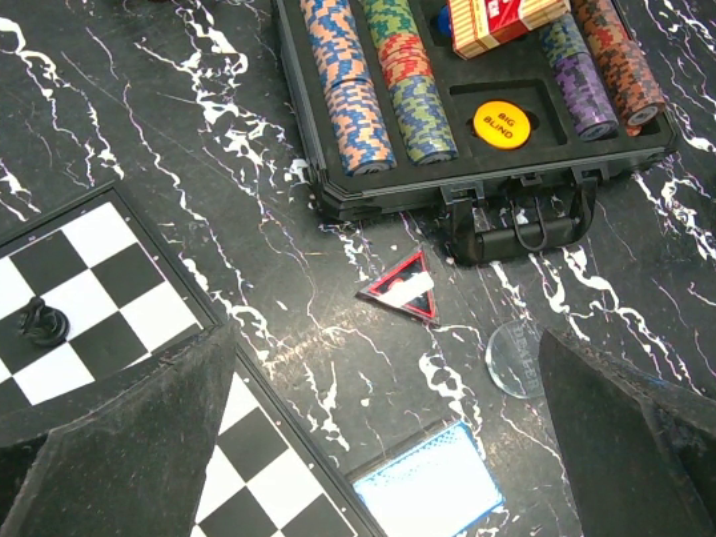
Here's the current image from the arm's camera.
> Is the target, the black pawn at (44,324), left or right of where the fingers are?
left
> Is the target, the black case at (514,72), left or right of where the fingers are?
right
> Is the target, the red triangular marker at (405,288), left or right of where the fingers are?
right
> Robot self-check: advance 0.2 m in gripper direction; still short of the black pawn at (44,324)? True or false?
false
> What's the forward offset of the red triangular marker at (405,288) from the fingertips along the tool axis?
around 7.0 in
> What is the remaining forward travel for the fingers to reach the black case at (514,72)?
around 13.4 in
